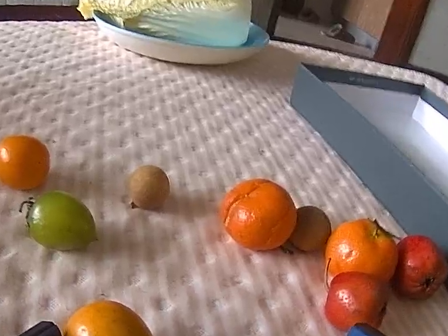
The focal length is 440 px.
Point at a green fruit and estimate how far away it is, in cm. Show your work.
Location: (60, 223)
Edges: (55, 191), (65, 250)
Size in pixels = sqrt((65 - 55)^2 + (250 - 191)^2) = 60 px
Actual size: about 2.8 cm
Distance from the camera = focal length * actual size / size in pixels = 440 * 2.8 / 60 = 20.5 cm
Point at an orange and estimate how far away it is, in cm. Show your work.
Location: (256, 213)
Edges: (224, 197), (292, 231)
Size in pixels = sqrt((292 - 224)^2 + (231 - 197)^2) = 76 px
Actual size: about 3.9 cm
Distance from the camera = focal length * actual size / size in pixels = 440 * 3.9 / 76 = 22.6 cm
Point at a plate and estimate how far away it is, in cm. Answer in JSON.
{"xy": [148, 46], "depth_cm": 39.8}
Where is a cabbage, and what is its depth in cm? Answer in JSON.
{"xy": [184, 9], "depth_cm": 42.3}
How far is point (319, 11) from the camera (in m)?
3.315
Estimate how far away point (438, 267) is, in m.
0.208
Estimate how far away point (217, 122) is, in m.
0.340
